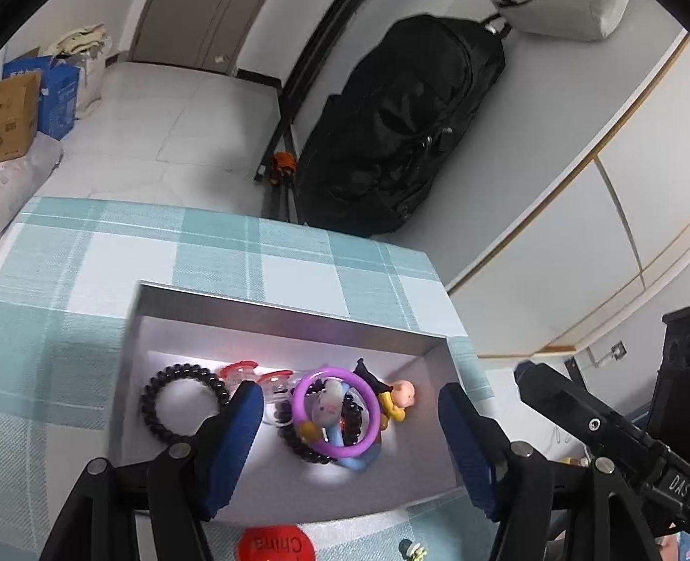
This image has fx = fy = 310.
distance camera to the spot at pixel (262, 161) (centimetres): 101.4
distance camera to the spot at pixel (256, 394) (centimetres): 10.2
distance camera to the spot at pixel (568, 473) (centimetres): 5.6
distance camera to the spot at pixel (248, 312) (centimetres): 14.4
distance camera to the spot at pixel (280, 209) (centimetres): 103.8
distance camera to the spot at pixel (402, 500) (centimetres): 16.1
